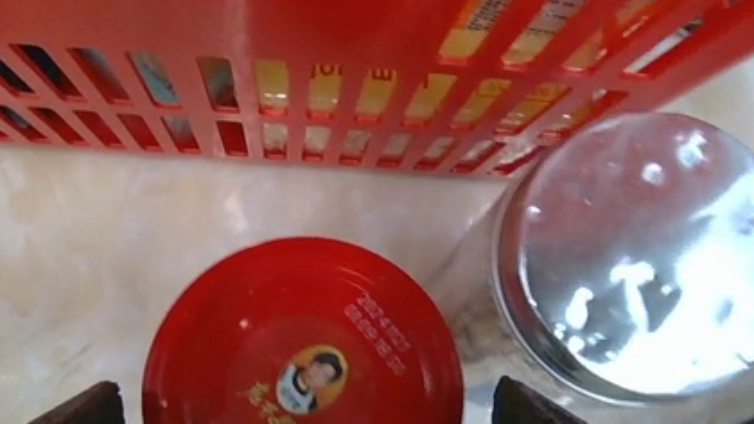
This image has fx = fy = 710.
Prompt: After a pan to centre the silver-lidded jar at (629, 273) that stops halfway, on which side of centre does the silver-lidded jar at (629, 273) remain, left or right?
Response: Right.

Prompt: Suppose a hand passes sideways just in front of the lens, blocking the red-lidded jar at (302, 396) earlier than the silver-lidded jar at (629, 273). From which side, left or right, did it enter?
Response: Left.

